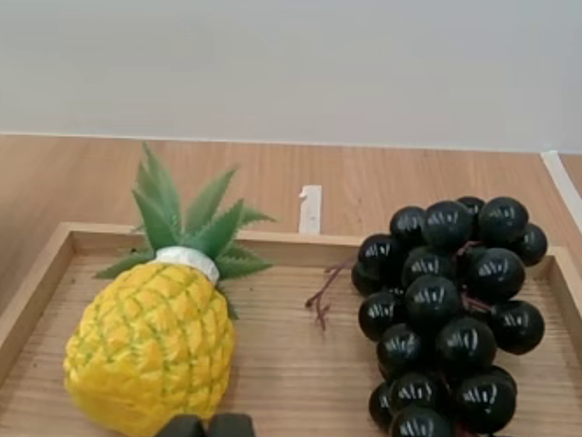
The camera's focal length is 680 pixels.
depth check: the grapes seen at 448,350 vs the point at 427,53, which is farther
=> point at 427,53
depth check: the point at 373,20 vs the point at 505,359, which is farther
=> point at 373,20
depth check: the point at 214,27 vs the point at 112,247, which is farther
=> point at 214,27
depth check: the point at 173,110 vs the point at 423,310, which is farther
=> point at 173,110
